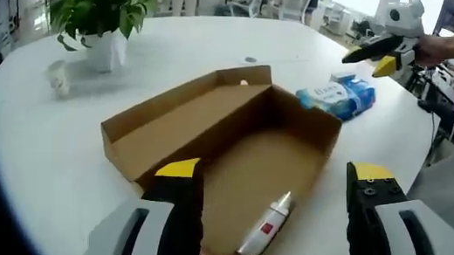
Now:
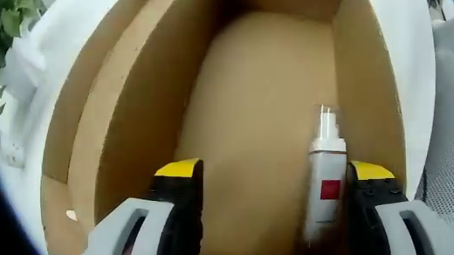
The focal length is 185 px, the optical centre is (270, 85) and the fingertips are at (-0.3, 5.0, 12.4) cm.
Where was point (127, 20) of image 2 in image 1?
[203, 91]
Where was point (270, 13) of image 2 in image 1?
[287, 134]
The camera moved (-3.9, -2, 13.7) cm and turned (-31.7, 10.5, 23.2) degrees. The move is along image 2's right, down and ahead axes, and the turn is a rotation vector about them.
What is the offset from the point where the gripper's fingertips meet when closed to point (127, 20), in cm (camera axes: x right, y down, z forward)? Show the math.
Match in image 1: (203, 91)
Lens distortion: too large to triangulate
Depth ≈ 18.9 cm
Right of the camera ≈ -19.9 cm
Down from the camera ≈ -9.1 cm
Offset = (right, down, depth) - fingertips = (-19.9, -9.1, 18.9) - (-0.3, 5.0, 12.4) = (-19.6, -14.1, 6.5) cm
Would closing now pinch that exact spot? no
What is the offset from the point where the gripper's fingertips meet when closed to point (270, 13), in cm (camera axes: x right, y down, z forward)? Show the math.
Match in image 1: (287, 134)
Lens distortion: small
Without the rotation = (287, 134) rotated by (31.7, -10.5, -23.2) degrees = (250, 28)
Shift in x = 250 - 270 = -20 px
Pixels from centre = 250 - 270 = -20 px
Depth = (focal length × move right - pixels from centre × move ahead) / shift = (185 × (-3.9) - (-20) × 13.7) / (-20) = (-721.5 - (-274)) / (-20) = -447.5 / (-20) = 22.4 cm
Right of the camera ≈ 0.0 cm
Down from the camera ≈ -9.2 cm
Offset = (right, down, depth) - fingertips = (0.0, -9.2, 22.4) - (-0.3, 5.0, 12.4) = (0.3, -14.2, 10.0) cm
Would closing now pinch that exact spot? no
